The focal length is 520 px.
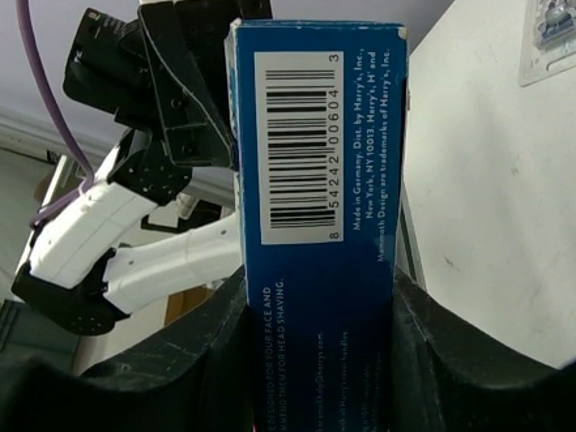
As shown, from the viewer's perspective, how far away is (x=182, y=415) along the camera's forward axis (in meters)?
0.07

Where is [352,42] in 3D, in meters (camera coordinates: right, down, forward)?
(0.012, -0.033, 0.095)

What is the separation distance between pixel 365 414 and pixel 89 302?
20.91 inches

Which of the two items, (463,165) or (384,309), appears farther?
(463,165)

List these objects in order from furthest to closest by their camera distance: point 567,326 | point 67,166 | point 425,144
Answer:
1. point 67,166
2. point 425,144
3. point 567,326

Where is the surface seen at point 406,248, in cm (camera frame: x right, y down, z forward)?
(13.1, 3.6, 56.0)

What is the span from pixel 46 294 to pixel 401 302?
55.4 cm

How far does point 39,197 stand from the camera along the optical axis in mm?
2983

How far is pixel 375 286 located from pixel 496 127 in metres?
0.42

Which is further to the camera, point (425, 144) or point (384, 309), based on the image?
point (425, 144)

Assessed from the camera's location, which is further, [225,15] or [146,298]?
[146,298]

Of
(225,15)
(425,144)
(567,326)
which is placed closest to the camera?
(225,15)

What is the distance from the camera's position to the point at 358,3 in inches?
26.11

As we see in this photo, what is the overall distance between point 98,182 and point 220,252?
0.14 meters

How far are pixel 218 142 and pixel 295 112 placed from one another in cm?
20.2

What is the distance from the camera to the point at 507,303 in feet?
1.35

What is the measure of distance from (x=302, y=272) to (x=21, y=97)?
79.9 centimetres

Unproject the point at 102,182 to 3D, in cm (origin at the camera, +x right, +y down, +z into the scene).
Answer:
(-17.1, -3.2, 48.9)

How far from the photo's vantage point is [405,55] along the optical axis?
3.80 inches

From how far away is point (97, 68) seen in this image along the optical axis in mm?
384

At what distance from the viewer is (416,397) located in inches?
3.28

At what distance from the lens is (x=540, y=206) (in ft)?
1.34

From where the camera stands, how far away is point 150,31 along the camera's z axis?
0.31m
